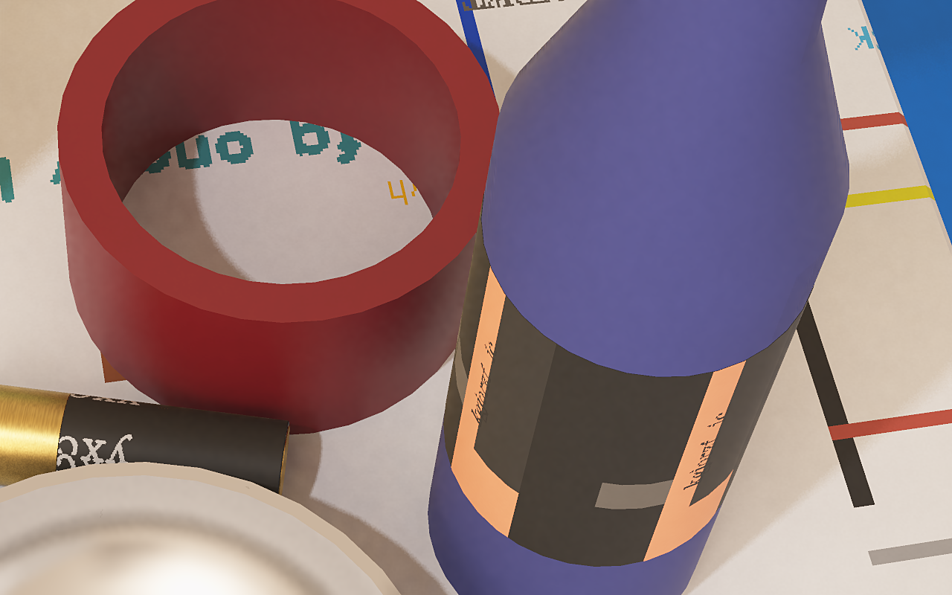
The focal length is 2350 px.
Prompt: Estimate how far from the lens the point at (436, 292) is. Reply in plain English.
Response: Around 49.1cm.

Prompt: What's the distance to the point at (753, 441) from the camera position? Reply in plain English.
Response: Somewhere near 52.5cm.

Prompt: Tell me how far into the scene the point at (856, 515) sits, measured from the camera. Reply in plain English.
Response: Estimated at 51.8cm.

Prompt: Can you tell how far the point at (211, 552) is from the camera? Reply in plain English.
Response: About 47.9cm from the camera.

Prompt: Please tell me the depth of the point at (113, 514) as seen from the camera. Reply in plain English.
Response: The depth is 47.5cm.

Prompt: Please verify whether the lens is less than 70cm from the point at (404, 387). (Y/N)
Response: Y

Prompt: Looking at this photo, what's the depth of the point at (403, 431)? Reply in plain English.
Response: I'd say 51.8cm.

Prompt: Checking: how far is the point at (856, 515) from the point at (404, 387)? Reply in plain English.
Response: Somewhere around 10.4cm.

